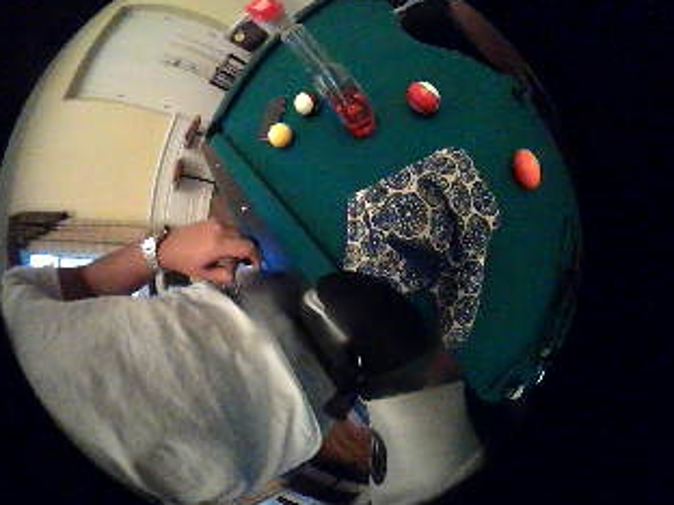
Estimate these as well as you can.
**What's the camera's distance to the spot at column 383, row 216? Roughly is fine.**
It's 25 centimetres away.

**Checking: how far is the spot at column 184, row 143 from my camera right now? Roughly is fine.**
The spot at column 184, row 143 sits about 119 centimetres away.

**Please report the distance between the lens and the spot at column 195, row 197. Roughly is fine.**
The depth is 166 centimetres.

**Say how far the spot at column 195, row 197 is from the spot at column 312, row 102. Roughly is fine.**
About 234 centimetres, straight-line.

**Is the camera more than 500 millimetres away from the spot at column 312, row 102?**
nope

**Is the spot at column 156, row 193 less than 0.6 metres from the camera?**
nope

